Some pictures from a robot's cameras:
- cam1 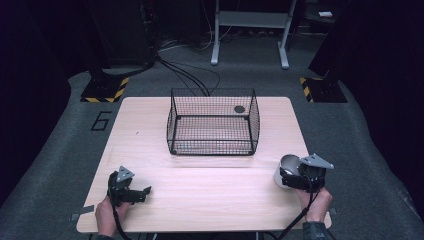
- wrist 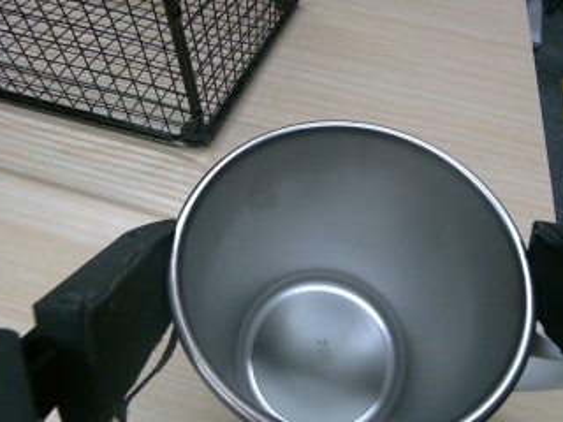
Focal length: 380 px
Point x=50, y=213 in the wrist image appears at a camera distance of 22.1 centimetres.
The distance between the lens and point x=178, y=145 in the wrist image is 25.0 centimetres.
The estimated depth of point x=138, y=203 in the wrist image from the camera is 22.4 centimetres.
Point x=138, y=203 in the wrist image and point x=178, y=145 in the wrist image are 4.8 centimetres apart.
